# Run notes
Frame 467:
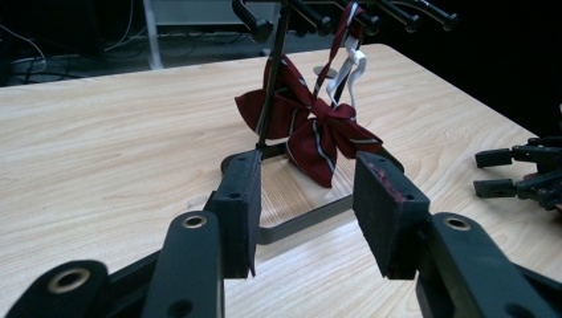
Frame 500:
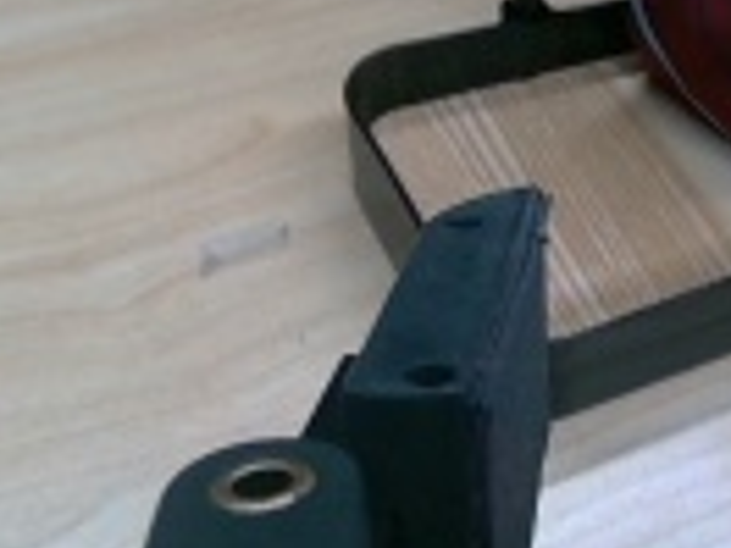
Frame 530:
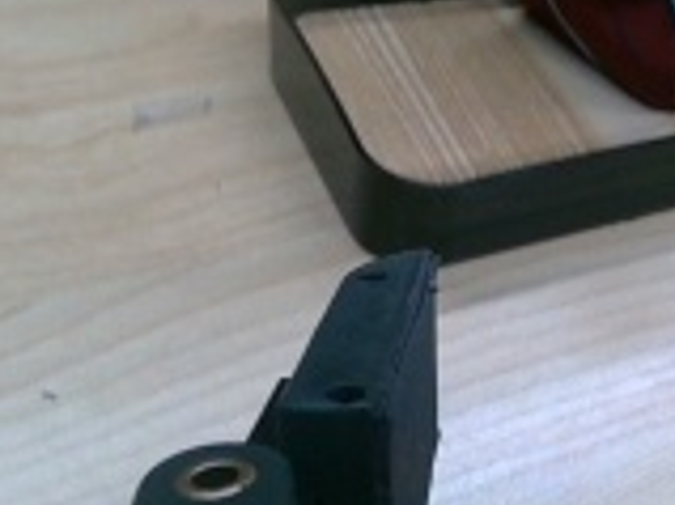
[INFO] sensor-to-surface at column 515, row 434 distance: 203 mm.
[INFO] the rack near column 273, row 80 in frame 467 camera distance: 263 mm.
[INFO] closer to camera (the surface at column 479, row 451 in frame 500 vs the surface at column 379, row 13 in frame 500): The surface at column 479, row 451 in frame 500.
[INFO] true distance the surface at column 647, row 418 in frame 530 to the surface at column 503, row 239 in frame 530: 58 mm.
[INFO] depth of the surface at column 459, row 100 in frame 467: 551 mm.
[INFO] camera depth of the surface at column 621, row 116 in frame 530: 266 mm.
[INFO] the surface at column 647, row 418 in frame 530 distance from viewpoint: 208 mm.
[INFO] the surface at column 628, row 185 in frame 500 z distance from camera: 295 mm.
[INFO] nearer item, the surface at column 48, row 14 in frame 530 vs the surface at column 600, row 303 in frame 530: The surface at column 600, row 303 in frame 530.
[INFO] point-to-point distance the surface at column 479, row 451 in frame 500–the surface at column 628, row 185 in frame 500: 230 mm.
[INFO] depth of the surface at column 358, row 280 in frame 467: 263 mm.
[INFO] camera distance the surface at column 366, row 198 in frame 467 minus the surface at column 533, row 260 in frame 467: -217 mm.
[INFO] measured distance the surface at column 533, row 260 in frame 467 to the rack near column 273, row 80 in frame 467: 337 mm.
